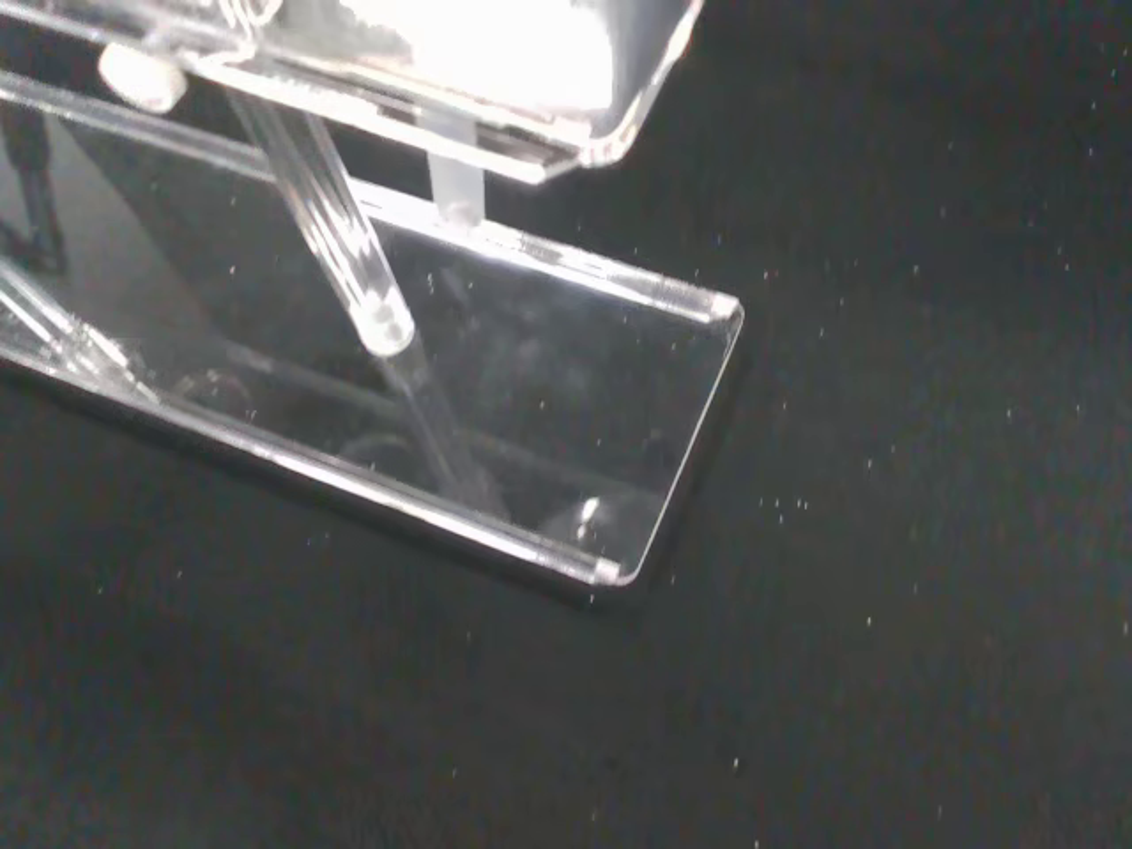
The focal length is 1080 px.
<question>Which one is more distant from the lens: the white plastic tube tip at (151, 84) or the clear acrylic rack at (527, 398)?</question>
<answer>The clear acrylic rack.</answer>
